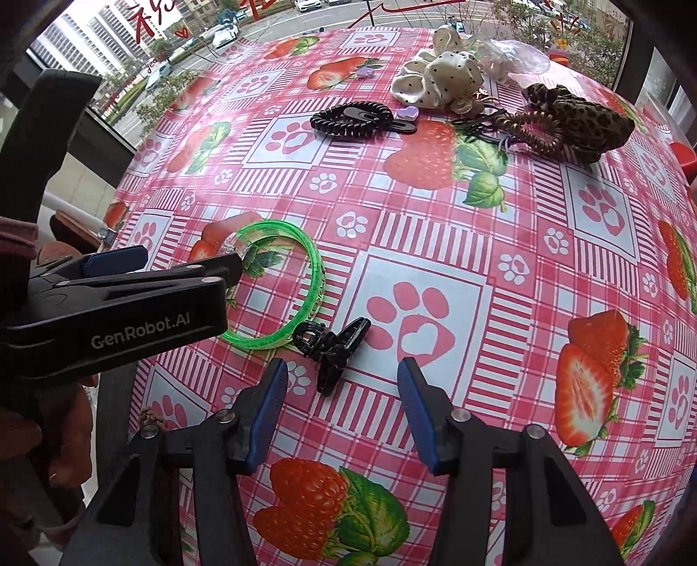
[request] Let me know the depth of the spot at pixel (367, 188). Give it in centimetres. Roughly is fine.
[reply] about 16 cm
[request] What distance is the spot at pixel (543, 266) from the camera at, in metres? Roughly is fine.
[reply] about 0.12 m
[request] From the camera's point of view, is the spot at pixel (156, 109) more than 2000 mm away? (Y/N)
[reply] Y
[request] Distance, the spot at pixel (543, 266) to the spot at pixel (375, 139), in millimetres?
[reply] about 145 mm
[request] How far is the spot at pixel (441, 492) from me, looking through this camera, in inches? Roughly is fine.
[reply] about 4 in
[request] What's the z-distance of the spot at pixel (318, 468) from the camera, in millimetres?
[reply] about 122 mm
